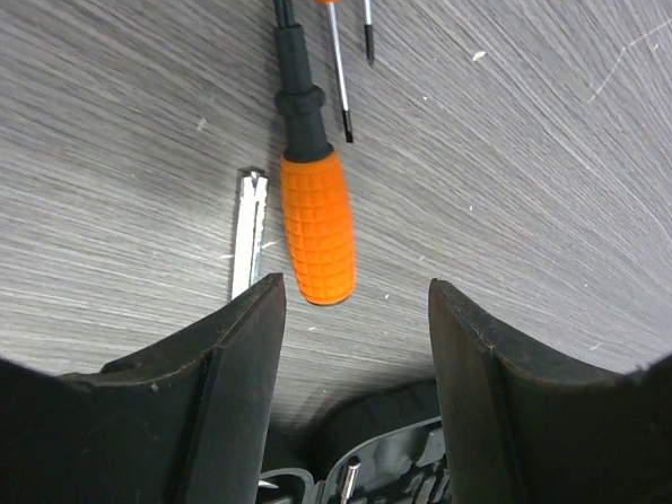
How far left or right of the fingertips is the ribbed orange handle at <314, 196> in inches?
Left by 0.6 in
How far does the hand need to go straight ahead to be even with the ribbed orange handle at <314, 196> in inches?
1.1 in
